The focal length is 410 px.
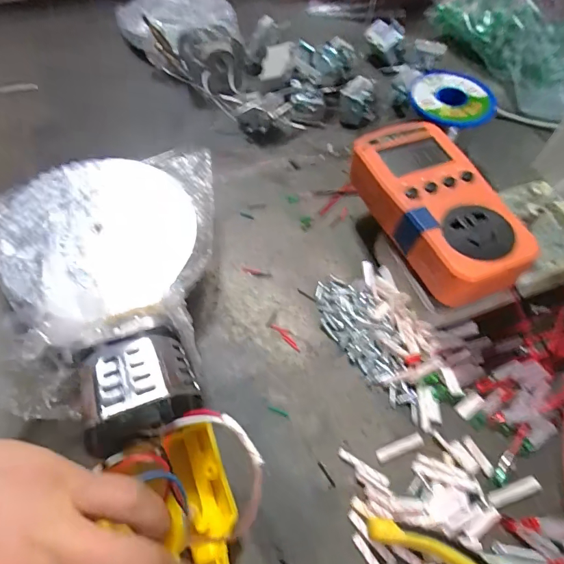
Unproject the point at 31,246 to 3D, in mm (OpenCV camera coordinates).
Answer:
(-150, -21, 245)

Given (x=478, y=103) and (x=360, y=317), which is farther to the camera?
(x=478, y=103)

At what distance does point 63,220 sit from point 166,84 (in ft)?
0.77

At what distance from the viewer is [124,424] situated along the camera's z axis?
19.1 cm

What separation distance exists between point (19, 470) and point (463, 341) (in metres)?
0.25

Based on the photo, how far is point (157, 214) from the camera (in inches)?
10.56

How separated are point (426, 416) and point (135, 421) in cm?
16.4

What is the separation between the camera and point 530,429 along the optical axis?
23.9cm

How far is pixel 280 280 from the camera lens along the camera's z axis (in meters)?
0.29

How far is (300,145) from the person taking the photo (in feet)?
1.22

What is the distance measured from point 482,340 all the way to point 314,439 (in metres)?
0.13

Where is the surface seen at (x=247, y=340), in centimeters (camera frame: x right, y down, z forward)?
(-2.3, 3.8, 26.9)

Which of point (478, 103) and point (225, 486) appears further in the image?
point (478, 103)

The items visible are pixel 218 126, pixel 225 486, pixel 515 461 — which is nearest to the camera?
pixel 225 486

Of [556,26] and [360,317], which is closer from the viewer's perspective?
[360,317]

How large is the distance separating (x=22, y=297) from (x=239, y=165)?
0.642 ft

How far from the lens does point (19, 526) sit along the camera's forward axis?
0.495 ft

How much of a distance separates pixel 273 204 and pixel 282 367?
13.9 cm

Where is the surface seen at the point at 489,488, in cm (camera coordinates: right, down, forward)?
(11.5, 11.4, 22.7)

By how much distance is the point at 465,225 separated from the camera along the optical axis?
0.24 metres

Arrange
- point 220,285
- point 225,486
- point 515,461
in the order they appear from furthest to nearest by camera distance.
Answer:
point 220,285 → point 515,461 → point 225,486

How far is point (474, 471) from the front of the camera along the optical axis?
229 millimetres

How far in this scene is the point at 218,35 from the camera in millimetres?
380
